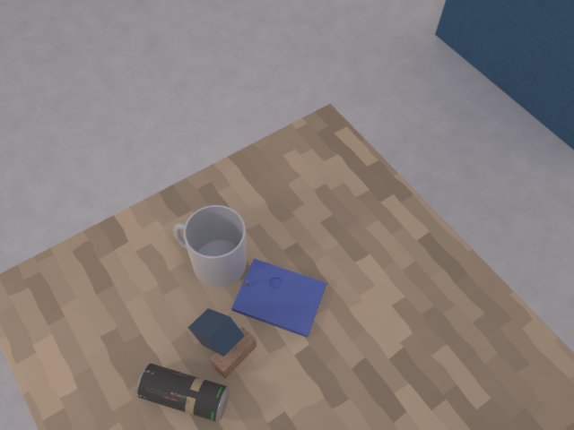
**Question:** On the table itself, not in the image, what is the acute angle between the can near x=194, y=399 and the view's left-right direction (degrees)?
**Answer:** 16

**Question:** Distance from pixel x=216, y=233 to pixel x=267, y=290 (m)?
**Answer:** 0.138

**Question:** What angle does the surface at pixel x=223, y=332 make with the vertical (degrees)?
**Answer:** 47

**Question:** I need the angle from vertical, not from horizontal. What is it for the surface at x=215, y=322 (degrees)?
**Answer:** 44

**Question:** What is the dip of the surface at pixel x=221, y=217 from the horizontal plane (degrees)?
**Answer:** 89

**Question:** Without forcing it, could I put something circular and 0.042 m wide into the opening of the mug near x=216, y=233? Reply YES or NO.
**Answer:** YES.

